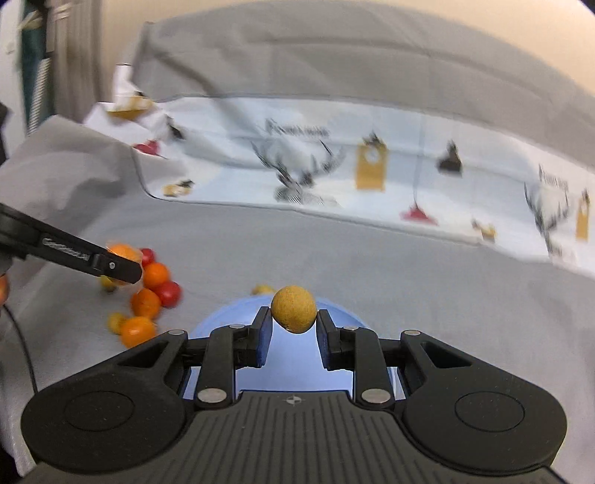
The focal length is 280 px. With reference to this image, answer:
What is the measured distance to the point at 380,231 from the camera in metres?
0.455

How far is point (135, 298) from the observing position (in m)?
0.277

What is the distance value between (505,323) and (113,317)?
507 mm

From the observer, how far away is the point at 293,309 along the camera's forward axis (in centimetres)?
13.5

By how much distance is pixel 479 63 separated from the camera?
0.379 meters

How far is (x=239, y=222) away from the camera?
1.498ft

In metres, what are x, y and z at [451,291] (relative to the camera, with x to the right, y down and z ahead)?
(0.220, 0.058, 0.346)

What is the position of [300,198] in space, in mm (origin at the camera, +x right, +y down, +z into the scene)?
(8, -100, 524)

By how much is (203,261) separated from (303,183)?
283 millimetres

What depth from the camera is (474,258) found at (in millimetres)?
402

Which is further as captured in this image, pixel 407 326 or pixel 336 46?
pixel 336 46

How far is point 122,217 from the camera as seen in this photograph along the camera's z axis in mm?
438

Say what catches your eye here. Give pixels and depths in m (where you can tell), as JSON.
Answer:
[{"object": "blue plate", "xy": [298, 357], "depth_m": 0.267}, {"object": "rough yellow fruit", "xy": [294, 309], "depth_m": 0.135}, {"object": "wrapped orange", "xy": [123, 251]}]

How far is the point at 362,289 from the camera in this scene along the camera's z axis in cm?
35.3

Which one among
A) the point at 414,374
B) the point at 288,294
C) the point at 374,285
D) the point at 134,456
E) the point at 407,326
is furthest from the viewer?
the point at 374,285

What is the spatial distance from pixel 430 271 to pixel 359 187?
24.8 centimetres

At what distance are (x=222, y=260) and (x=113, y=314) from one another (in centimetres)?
17.2

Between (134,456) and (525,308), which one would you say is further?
(525,308)
